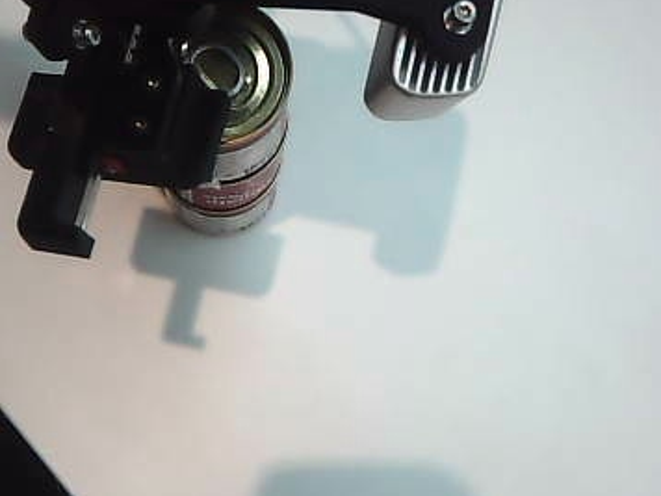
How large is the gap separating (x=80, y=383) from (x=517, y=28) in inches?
10.46

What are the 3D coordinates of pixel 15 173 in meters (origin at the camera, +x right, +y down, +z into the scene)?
(-0.145, -0.035, 0.382)

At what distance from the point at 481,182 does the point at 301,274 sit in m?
0.095

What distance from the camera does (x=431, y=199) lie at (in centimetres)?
40.0

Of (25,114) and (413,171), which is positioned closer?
(25,114)

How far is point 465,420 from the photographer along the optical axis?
375 mm

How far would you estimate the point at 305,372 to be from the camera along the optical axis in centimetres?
37.3

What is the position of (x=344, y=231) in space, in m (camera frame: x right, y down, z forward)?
(0.006, -0.008, 0.392)

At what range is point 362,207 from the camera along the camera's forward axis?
39.6cm

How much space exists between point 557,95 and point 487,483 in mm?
185

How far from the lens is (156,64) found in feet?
0.702

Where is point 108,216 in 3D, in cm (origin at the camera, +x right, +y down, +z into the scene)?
(-10.2, -1.5, 38.2)

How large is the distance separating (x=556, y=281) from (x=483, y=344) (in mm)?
45

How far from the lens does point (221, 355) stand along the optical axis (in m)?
0.371

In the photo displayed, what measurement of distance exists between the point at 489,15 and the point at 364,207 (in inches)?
7.95

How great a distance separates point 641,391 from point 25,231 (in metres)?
0.289

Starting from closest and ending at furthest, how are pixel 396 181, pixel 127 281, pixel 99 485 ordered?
1. pixel 99 485
2. pixel 127 281
3. pixel 396 181

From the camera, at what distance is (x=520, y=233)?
0.401 meters

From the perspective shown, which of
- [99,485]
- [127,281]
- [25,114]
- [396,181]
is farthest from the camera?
[396,181]

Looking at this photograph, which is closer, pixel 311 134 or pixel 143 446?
pixel 143 446

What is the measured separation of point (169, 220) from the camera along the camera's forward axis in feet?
1.260

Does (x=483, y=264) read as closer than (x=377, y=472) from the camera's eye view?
No

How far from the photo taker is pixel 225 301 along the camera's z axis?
0.377 metres
